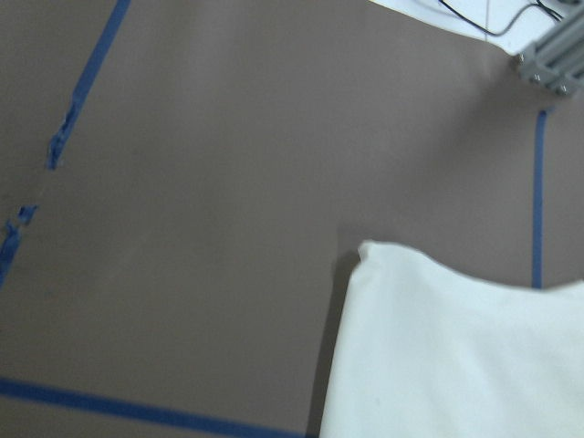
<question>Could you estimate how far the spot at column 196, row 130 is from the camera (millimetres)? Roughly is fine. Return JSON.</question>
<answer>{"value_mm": 341}</answer>
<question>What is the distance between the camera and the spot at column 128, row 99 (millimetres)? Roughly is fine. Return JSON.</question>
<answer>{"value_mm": 333}</answer>
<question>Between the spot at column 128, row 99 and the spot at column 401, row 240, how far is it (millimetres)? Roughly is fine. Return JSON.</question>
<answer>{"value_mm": 250}</answer>
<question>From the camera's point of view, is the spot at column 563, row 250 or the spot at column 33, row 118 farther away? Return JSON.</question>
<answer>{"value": "spot at column 563, row 250"}</answer>
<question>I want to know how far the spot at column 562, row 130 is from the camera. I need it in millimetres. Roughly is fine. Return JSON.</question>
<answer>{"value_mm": 439}</answer>
